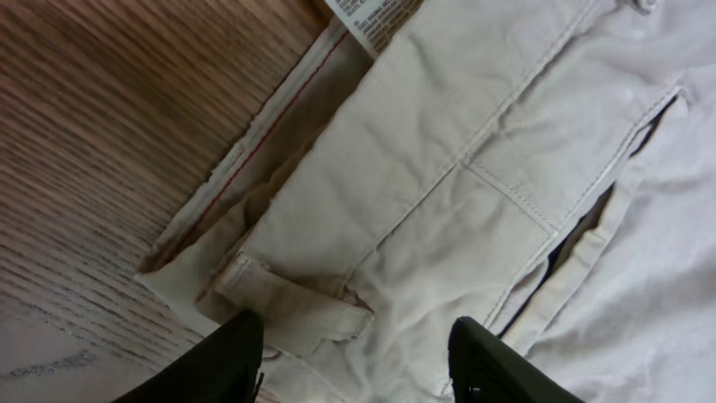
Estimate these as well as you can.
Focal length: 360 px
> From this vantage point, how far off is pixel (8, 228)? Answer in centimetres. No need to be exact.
11
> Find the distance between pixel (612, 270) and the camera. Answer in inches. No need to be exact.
6
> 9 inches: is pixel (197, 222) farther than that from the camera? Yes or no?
no
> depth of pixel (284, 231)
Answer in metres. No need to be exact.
0.09
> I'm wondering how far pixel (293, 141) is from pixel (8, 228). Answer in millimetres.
94
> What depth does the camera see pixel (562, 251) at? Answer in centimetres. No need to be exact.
14
